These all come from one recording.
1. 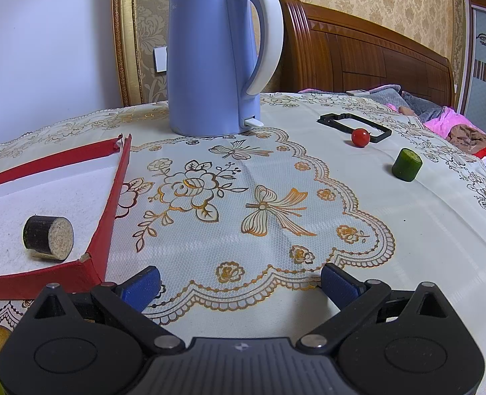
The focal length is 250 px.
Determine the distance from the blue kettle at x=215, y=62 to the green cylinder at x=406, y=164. 26.9 cm.
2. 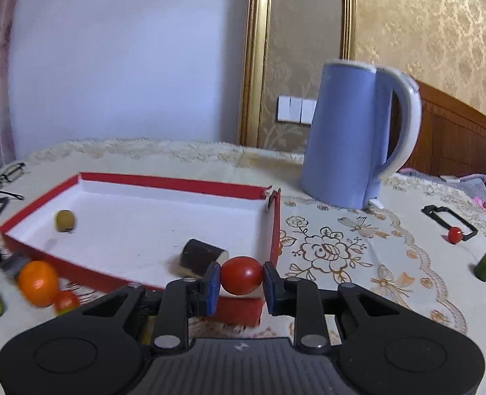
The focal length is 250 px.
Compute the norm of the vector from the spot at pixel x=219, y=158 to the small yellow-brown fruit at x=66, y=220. 36.8 cm.
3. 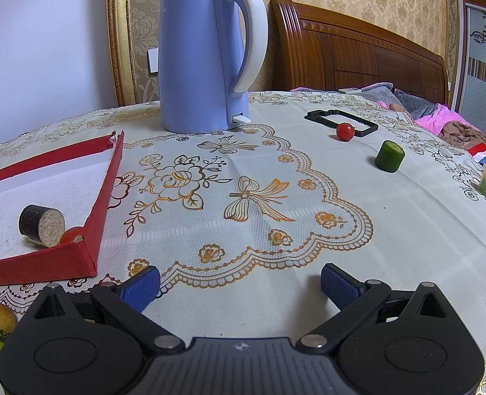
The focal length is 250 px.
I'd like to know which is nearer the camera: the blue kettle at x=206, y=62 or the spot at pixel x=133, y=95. The blue kettle at x=206, y=62.
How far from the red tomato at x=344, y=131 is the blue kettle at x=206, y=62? 21.7 cm.
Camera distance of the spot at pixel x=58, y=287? 7.2 cm.
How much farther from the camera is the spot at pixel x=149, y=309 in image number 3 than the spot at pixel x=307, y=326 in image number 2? 6.9 cm.
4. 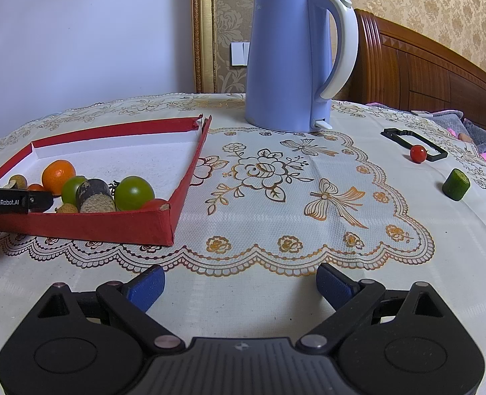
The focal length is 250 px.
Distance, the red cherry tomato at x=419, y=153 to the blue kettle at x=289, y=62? 22.8 cm.
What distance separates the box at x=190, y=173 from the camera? 20.2 cm.
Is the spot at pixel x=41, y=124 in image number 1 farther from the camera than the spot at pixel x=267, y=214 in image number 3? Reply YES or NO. YES.
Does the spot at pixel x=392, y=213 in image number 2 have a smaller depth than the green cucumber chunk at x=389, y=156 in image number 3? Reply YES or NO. NO.
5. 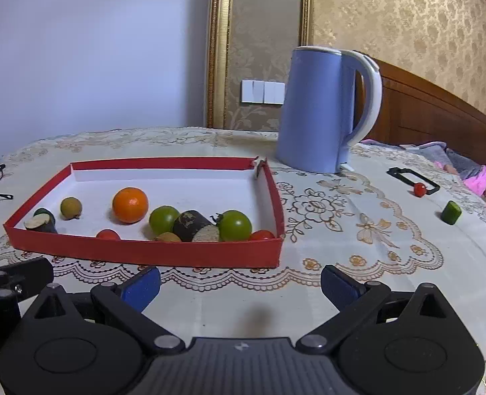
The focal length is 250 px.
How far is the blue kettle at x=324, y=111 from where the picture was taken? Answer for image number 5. 39.4 cm.
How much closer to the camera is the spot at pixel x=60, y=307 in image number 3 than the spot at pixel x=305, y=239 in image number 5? 19.8 cm.
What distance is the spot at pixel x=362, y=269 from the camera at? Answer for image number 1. 15.4 cm.
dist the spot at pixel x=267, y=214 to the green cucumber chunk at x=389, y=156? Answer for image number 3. 17.7 cm.
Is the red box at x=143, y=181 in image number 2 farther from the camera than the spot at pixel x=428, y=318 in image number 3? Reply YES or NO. YES.
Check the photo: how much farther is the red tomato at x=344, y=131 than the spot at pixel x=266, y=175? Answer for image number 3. 8.0 cm.
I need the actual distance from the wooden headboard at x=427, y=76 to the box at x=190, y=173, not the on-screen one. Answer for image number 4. 124.6 cm.
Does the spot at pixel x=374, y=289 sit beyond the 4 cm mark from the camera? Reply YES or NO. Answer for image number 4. YES.
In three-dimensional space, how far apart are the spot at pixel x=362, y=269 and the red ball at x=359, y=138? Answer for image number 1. 22.5 cm.
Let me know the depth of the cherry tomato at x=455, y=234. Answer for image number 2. 28.5 cm.
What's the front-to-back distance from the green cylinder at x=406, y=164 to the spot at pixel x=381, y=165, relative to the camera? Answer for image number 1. 3.7 cm.
